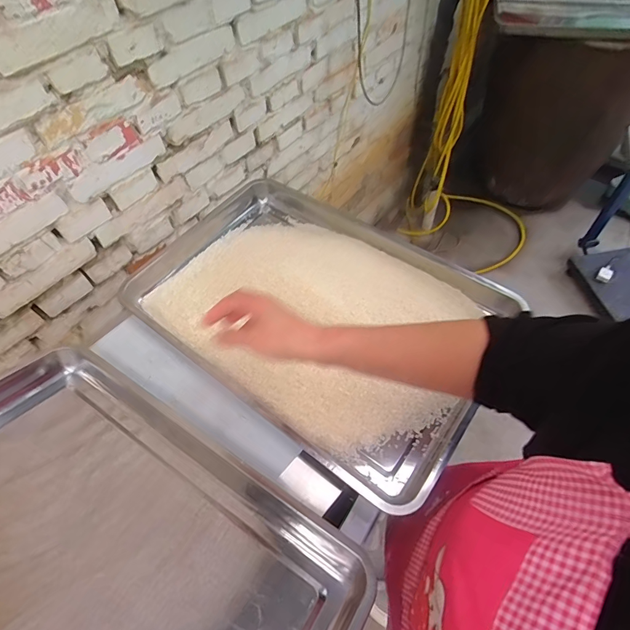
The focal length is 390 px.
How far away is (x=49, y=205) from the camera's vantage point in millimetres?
796

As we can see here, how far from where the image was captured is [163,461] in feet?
1.822

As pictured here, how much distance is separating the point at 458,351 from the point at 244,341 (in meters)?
0.225

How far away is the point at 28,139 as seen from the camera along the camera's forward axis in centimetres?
71.3

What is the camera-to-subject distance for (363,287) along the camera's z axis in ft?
2.177

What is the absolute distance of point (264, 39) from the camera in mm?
992

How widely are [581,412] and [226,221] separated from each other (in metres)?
0.717

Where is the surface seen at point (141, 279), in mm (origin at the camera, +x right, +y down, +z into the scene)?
(-330, -67, 748)

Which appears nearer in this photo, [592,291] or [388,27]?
[388,27]

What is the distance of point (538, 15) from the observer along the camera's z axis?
1750 millimetres

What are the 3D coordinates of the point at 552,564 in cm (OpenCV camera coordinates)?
(13.1, 13.8, 21.7)

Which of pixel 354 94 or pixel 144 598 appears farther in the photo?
pixel 354 94

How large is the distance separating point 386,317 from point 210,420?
318 mm

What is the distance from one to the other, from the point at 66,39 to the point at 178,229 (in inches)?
18.43

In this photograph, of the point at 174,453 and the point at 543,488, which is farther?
the point at 174,453

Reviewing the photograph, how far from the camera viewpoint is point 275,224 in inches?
32.31

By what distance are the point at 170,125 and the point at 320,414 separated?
0.757 meters

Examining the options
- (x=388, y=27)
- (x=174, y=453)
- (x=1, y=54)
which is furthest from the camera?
(x=388, y=27)

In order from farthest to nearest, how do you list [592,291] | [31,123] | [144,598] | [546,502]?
[592,291]
[31,123]
[144,598]
[546,502]

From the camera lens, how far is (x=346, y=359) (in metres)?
0.414

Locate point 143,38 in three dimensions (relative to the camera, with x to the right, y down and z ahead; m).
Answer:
(-0.339, -0.544, 0.775)

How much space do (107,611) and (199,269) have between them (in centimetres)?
52.1

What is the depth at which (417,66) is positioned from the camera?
5.005 ft
